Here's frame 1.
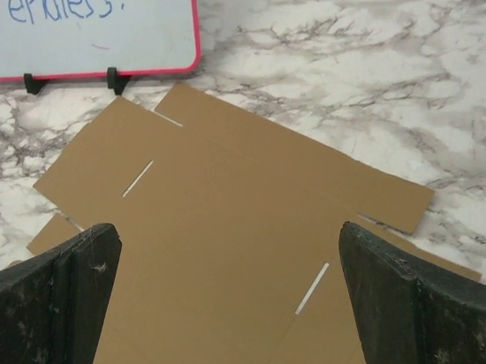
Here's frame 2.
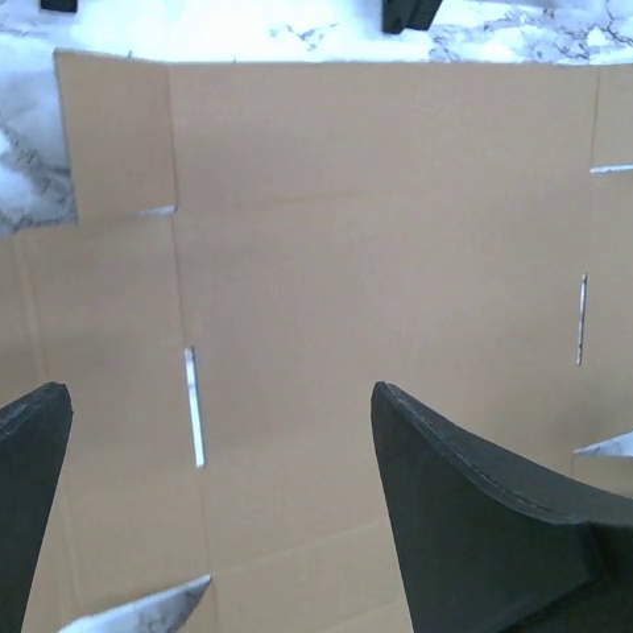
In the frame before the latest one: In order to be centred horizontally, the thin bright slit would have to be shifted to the left.
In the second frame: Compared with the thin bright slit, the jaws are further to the right in the image.
